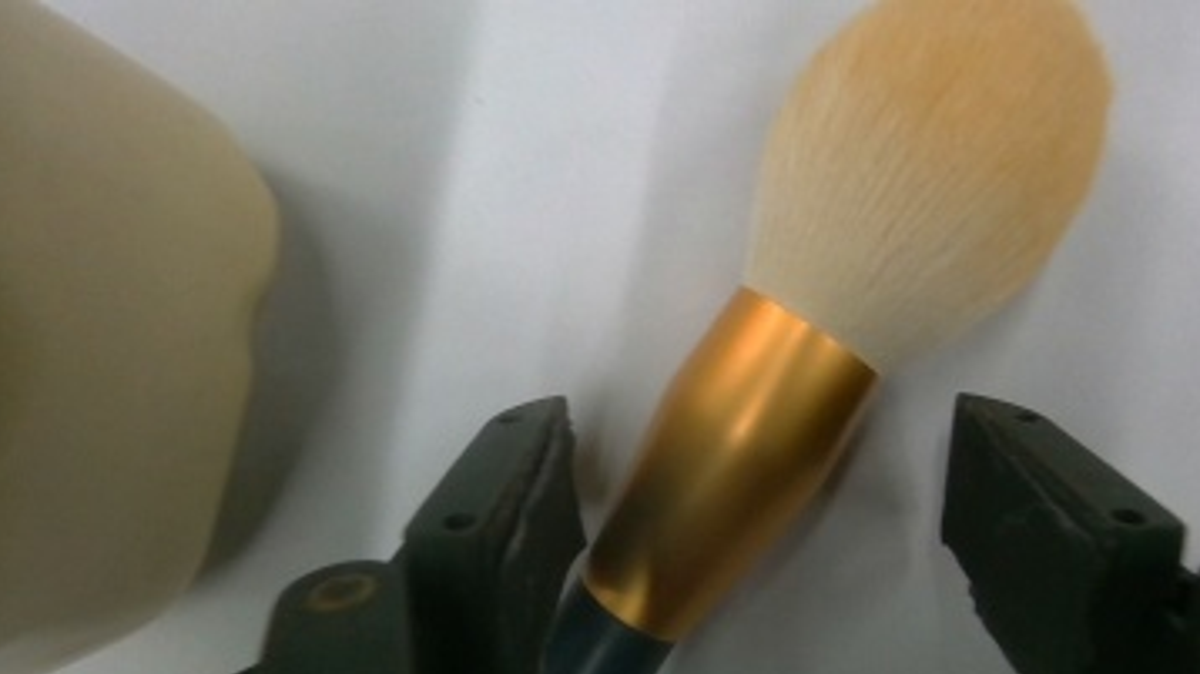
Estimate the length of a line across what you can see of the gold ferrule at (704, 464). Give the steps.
Actual size: about 2.3 cm
Edge pixels: (650, 428), (789, 521)
Apparent size = sqrt((789 - 650)^2 + (521 - 428)^2) = 167 px
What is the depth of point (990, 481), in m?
0.084
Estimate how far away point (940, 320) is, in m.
0.090
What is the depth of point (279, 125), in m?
0.118
